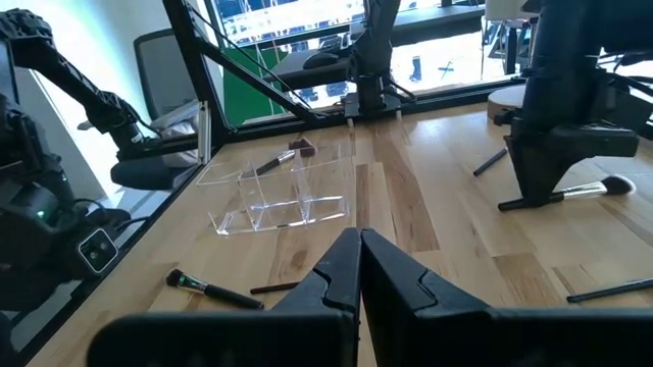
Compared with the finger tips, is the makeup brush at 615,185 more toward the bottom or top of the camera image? top
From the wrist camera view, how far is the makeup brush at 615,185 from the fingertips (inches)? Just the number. 15.7
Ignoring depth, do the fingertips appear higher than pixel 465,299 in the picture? yes
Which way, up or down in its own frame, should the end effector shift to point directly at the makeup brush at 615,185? down
